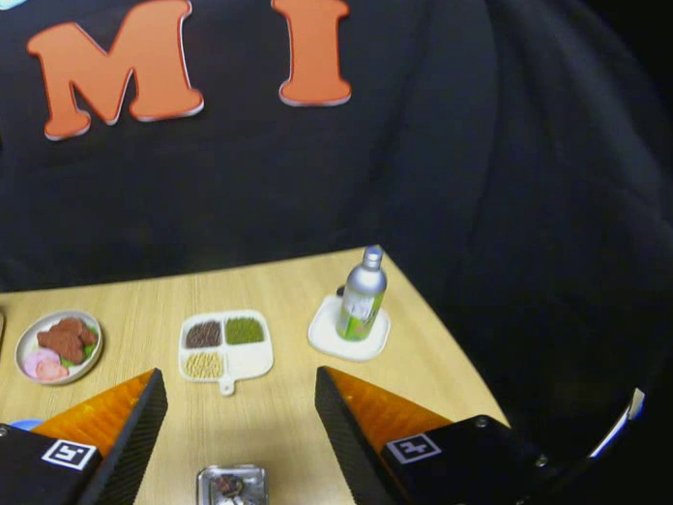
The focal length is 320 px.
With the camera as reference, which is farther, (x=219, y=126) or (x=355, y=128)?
(x=355, y=128)

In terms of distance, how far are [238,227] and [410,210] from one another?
0.433 metres

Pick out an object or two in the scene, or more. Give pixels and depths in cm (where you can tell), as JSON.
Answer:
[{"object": "wooden table", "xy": [288, 430], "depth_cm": 36.7}, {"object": "small square metal plate", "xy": [231, 493]}, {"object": "silver bottle", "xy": [363, 294], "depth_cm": 43.7}, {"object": "white coaster", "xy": [332, 338], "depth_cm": 51.1}]

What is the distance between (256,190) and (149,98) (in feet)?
1.040

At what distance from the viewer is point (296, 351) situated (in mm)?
494

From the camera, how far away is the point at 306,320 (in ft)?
1.834

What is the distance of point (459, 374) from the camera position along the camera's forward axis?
45.8cm

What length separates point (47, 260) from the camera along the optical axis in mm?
578

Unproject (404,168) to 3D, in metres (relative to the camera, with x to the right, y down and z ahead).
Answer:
(0.171, -0.220, 0.720)

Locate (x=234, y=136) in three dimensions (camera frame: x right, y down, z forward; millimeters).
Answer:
(-188, -263, 562)

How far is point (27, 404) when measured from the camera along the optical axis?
27.7cm

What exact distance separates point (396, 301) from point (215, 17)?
69.8 cm

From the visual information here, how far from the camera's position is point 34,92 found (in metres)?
0.330

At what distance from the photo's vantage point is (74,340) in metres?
0.401

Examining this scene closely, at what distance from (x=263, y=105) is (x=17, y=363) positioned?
0.748m

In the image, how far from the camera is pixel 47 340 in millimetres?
388

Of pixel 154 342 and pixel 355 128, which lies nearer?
pixel 154 342
